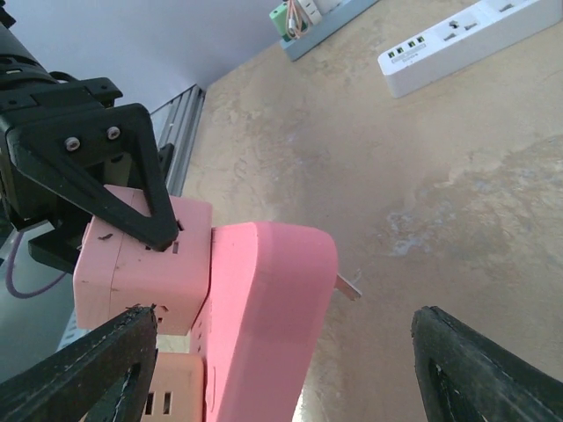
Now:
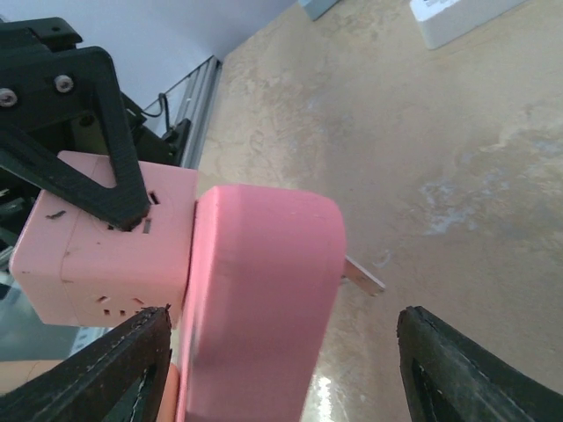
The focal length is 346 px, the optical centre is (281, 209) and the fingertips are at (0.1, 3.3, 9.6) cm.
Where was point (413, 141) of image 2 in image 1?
[380, 176]
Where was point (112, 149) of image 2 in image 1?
[148, 185]
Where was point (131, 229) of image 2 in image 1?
[164, 249]
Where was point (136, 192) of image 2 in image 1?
[169, 221]
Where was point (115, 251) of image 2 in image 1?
[152, 267]
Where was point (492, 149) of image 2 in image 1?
[443, 186]
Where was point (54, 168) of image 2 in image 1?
[107, 200]
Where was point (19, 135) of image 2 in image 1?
[81, 173]
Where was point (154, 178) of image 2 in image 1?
[178, 209]
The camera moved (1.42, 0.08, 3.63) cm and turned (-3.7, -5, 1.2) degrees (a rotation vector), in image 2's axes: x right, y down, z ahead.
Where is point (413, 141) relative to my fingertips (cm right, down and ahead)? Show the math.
Match in image 1: (380, 176)
Lens distortion: small
Corrected for the turn = (380, 176) rotated by (3.7, 5, -1.2) degrees = (414, 149)
Shift in y = 149 - 141 = 8 px, too small to triangulate
Depth ≈ 26.9 cm
Right of the camera = (x - centre x) · depth / focal length = (413 - 281) · 26.9 / 346 = 10.3 cm
Down from the camera = (y - centre y) · depth / focal length = (141 - 209) · 26.9 / 346 = -5.3 cm
Offset = (right, down, depth) - fingertips = (10.3, -5.3, 26.9) - (0.1, 3.3, 9.6) = (10.2, -8.6, 17.3) cm
If I closed now, would that point be between the fingertips? no
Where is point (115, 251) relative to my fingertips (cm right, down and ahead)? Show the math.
Match in image 1: (152, 267)
Lens distortion: small
Corrected for the turn = (152, 267) rotated by (3.7, 5, -1.2) degrees = (187, 245)
Shift in x = 187 - 115 = 72 px
Pixels from centre = 187 - 281 = -94 px
Depth = (focal length · move right - pixels from centre · move ahead) / shift = (346 · 1.42 - (-94) · 3.63) / 72 = (491.32 - (-341.22)) / 72 = 832.54 / 72 = 11.6 cm
Right of the camera = (x - centre x) · depth / focal length = (115 - 281) · 11.6 / 346 = -5.6 cm
Down from the camera = (y - centre y) · depth / focal length = (251 - 209) · 11.6 / 346 = 1.4 cm
Offset = (right, down, depth) - fingertips = (-5.6, 1.4, 11.6) - (0.1, 3.3, 9.6) = (-5.7, -1.9, 2.0) cm
If I closed now, would that point be between the fingertips? no
